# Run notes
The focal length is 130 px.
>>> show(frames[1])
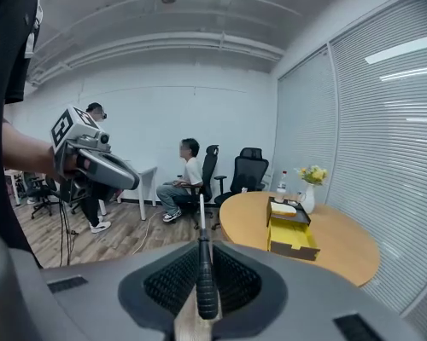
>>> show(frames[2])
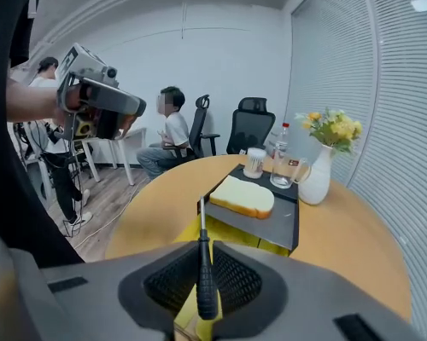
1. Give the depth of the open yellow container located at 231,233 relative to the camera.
0.26 m from the camera.
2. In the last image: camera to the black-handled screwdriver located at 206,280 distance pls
Close to 0.08 m.
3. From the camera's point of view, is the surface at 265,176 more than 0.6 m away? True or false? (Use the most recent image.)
False.
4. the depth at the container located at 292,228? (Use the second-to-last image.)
About 0.55 m.
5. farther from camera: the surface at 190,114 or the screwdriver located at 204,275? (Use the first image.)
Probably the surface at 190,114.
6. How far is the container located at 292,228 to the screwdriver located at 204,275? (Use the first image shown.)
Around 0.65 m, point to point.
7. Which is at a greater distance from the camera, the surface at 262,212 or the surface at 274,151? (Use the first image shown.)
I think the surface at 274,151.
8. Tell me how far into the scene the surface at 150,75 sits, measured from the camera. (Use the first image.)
The depth is 1.89 m.
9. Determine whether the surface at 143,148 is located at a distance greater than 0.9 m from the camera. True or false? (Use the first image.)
True.
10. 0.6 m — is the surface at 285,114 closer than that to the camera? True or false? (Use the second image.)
False.
